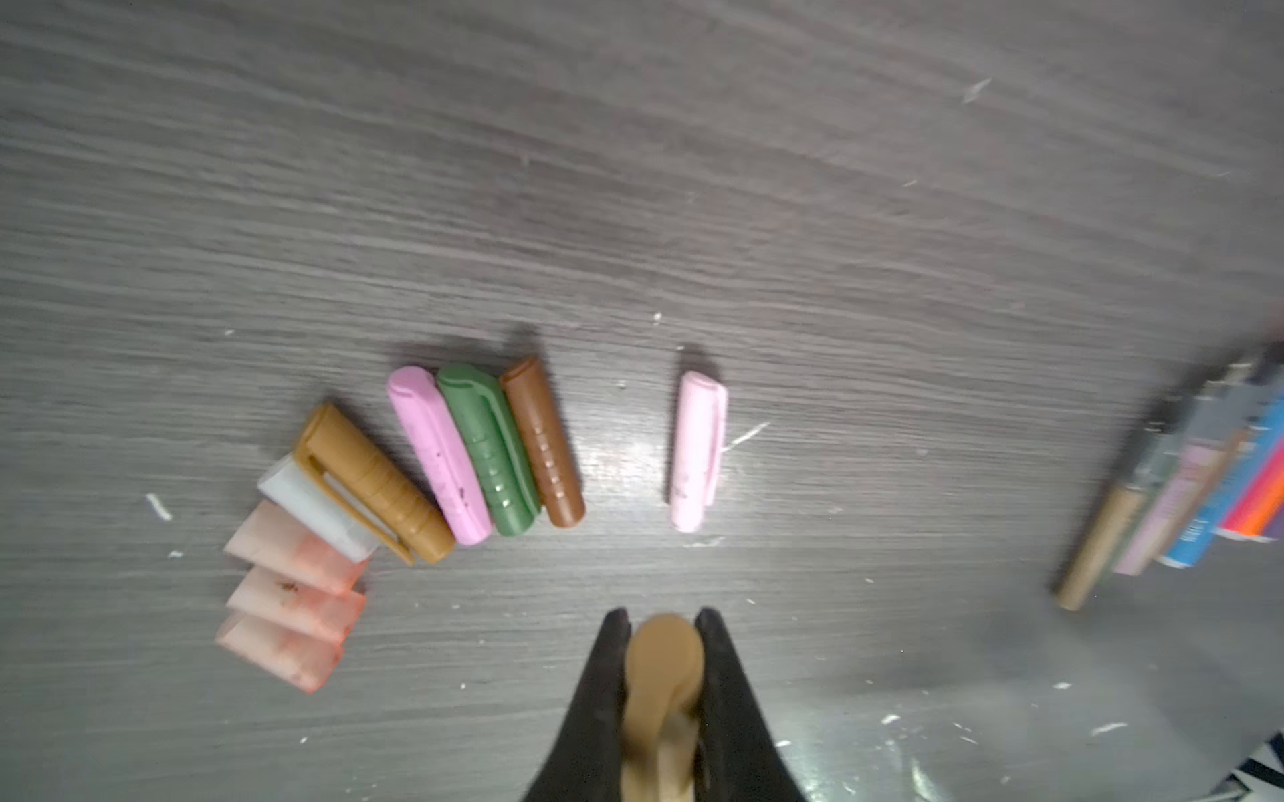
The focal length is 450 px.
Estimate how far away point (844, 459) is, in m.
0.18
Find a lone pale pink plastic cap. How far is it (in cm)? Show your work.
Position in the image: (698, 452)
Opposite edges: (692, 532), (704, 374)
Span in the image = √((704 − 692)² + (532 − 374)²) = 158 px
True span ≈ 5.8 cm
Distance from the camera = focal length × true span ÷ span in the image = 450 × 5.8 ÷ 158 = 16.5 cm
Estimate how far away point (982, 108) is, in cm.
13.5
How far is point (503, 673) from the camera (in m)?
0.20
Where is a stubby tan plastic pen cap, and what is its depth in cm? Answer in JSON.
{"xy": [659, 667], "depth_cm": 7.3}
